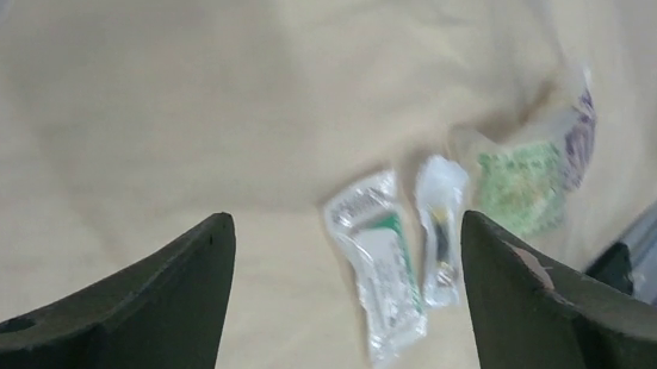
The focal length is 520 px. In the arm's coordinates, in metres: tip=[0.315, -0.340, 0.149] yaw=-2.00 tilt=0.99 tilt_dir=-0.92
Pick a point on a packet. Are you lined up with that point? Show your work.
Packet: at (364, 210)
Going straight down, the gripper lands at: (195, 187)
Gap right in the picture ≈ 0.104 m
Gap up in the picture ≈ -0.021 m
Picture right, in the arm's axes = (cos(yaw), sin(yaw)) = (cos(-2.00), sin(-2.00)) = (-0.416, -0.909)
Picture up, in the arm's axes = (-sin(yaw), cos(yaw)) = (0.909, -0.416)
Move = gap right × picture right + gap up × picture up = 0.104 × (-0.416, -0.909) + (-0.021) × (0.909, -0.416) = (-0.062, -0.086) m
Goal = tip + move = (0.315, -0.340) + (-0.062, -0.086) = (0.253, -0.426) m
Distance to move = √((-0.062)² + (-0.086)²) = 0.106 m
Lined up (within 0.02 m)? 0.106 ≥ 0.02, so no
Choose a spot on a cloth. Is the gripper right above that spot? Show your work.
Cloth: at (254, 35)
Going straight down, the gripper lands at: (195, 187)
Gap right in the picture ≈ 0.031 m
Gap up in the picture ≈ 0.078 m
Picture right, in the arm's axes = (cos(yaw), sin(yaw)) = (cos(-2.00), sin(-2.00)) = (-0.416, -0.909)
Picture up, in the arm's axes = (-sin(yaw), cos(yaw)) = (0.909, -0.416)
Move = gap right × picture right + gap up × picture up = 0.031 × (-0.416, -0.909) + 0.078 × (0.909, -0.416) = (0.058, -0.061) m
Goal = tip + move = (0.315, -0.340) + (0.058, -0.061) = (0.373, -0.401) m
Distance to move = √(0.058² + (-0.061)²) = 0.084 m
Lined up (within 0.02 m)? 0.084 ≥ 0.02, so no
